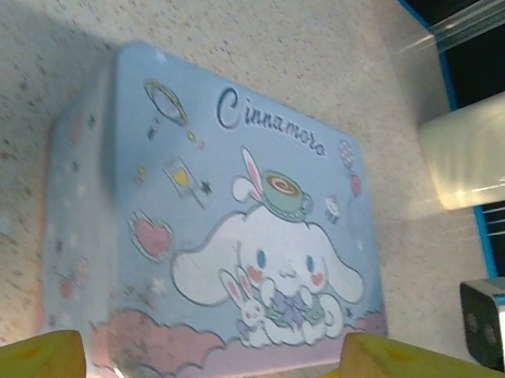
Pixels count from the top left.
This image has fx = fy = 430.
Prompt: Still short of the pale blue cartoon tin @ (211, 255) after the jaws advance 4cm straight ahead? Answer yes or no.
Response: yes

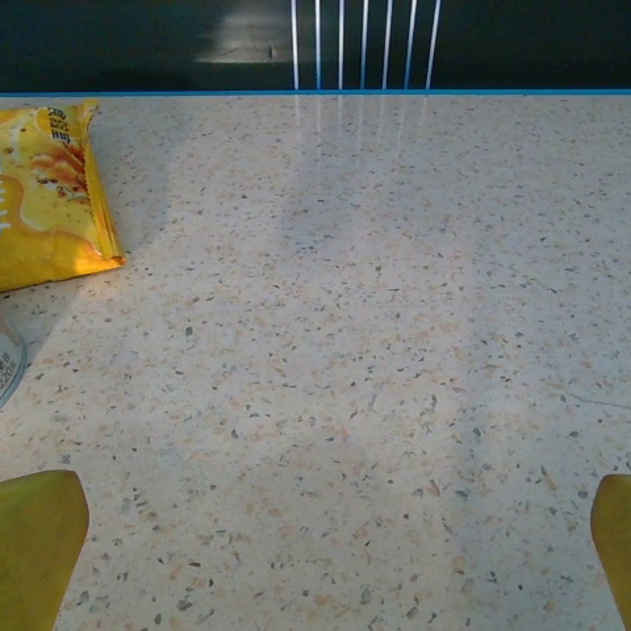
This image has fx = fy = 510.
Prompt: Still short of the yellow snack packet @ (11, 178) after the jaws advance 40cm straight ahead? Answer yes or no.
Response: no

